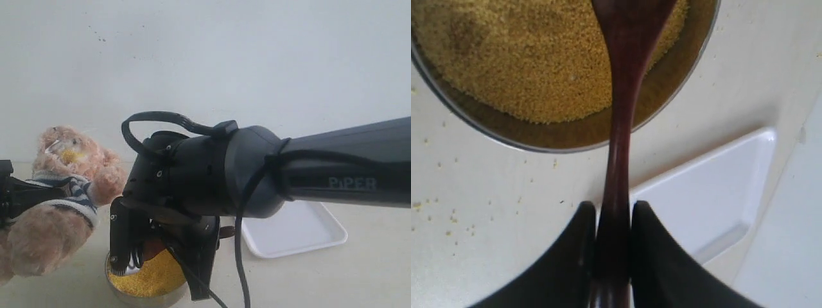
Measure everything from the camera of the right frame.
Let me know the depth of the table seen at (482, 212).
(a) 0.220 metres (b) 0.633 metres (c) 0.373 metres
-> a
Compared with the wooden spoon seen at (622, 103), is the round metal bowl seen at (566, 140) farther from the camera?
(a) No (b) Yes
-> b
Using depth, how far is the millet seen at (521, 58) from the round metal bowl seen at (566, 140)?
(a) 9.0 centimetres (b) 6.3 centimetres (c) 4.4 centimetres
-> c
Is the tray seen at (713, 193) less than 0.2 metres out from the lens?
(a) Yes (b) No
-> b
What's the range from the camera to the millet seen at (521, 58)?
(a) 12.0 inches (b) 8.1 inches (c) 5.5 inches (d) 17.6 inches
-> c
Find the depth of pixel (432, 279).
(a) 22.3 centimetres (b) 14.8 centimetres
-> a
